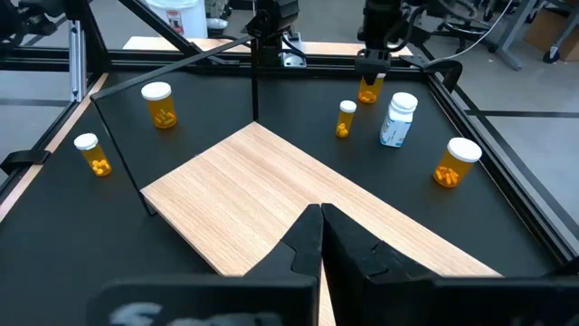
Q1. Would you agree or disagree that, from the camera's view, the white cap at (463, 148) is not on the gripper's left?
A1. agree

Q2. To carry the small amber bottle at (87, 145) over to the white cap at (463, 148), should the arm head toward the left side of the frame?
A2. no

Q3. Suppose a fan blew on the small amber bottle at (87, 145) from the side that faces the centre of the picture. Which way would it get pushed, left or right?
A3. left

